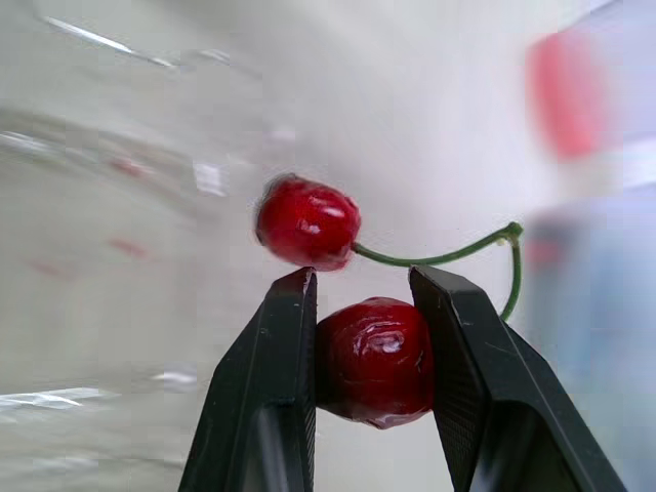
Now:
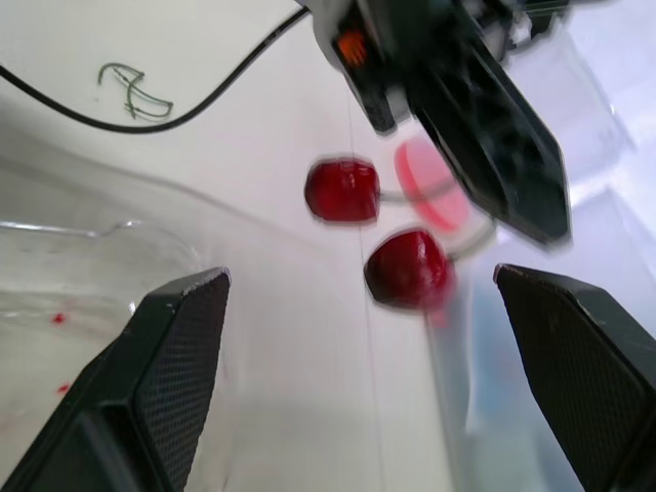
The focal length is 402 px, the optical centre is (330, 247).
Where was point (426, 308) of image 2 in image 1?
moved
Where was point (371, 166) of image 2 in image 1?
moved
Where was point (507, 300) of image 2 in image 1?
on the gripper
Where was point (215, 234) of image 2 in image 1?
[310, 102]
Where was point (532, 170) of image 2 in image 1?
moved
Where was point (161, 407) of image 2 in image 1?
on the gripper
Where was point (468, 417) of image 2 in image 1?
hidden
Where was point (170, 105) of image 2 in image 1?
out of view
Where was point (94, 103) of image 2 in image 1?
out of view
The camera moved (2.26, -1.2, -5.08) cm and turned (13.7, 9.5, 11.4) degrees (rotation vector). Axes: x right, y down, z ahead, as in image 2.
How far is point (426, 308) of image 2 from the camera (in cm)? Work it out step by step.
In image 1: it moved, so can't triangulate
Estimated depth ≈ 12.9 cm
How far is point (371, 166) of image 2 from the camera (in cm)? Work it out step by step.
In image 1: it moved, so can't triangulate
Estimated depth ≈ 13.0 cm
